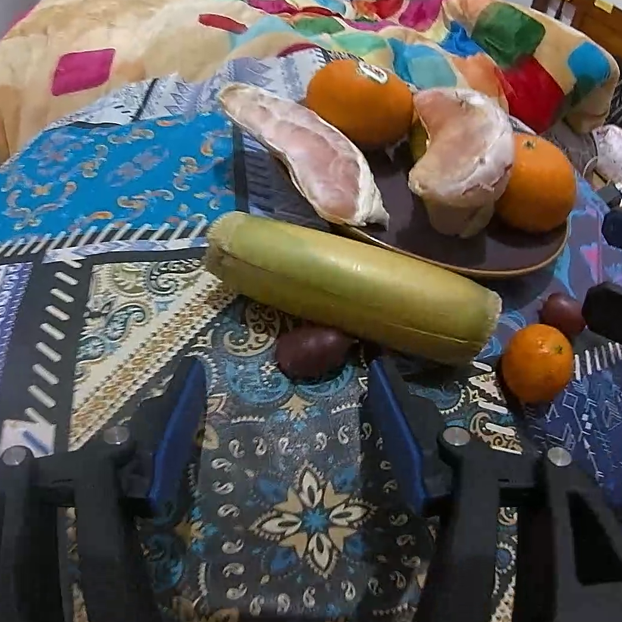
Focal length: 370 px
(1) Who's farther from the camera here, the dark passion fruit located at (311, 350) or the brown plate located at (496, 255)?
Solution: the brown plate
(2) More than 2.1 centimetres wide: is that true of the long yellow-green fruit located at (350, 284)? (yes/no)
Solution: yes
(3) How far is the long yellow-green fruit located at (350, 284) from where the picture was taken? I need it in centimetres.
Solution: 12.6 centimetres
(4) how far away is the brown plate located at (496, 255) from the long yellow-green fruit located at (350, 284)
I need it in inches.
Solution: 3.7 inches
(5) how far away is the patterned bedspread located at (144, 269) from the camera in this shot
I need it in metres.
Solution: 0.162 metres
